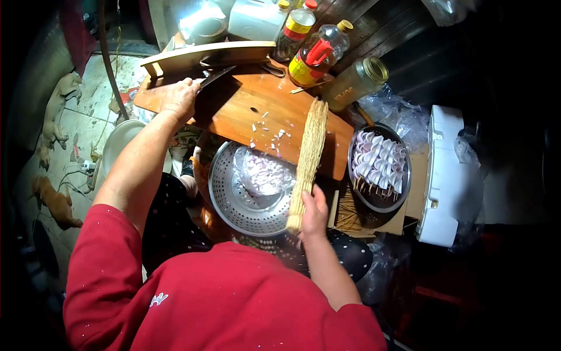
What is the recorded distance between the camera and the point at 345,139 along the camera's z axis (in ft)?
2.07

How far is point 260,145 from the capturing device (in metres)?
0.54

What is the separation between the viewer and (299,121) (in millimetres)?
579

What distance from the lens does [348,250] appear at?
1.415ft

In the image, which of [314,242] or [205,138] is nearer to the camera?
[314,242]

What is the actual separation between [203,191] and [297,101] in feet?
1.45

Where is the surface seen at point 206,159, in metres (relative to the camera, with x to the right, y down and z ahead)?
(-0.271, -0.033, 0.599)

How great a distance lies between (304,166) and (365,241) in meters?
0.68

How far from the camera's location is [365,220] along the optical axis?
2.723 feet

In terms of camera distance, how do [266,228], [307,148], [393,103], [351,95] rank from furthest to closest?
[393,103]
[266,228]
[351,95]
[307,148]

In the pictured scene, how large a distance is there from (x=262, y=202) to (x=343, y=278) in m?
0.40

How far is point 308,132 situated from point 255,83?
0.25m

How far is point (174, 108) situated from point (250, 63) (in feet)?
1.10

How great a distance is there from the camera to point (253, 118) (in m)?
0.54

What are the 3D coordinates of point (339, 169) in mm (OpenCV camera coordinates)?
(205, 4, 628)

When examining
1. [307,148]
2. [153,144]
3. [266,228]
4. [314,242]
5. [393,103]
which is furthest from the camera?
[393,103]

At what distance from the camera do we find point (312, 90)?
601mm

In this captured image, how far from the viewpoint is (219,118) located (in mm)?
497

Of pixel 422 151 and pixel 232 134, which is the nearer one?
pixel 232 134

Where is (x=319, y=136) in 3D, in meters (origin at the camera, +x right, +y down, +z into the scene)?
(0.095, -0.083, 0.454)

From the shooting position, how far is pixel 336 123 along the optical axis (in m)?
0.62

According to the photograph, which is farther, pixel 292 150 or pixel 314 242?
pixel 292 150

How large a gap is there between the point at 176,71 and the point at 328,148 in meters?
0.61
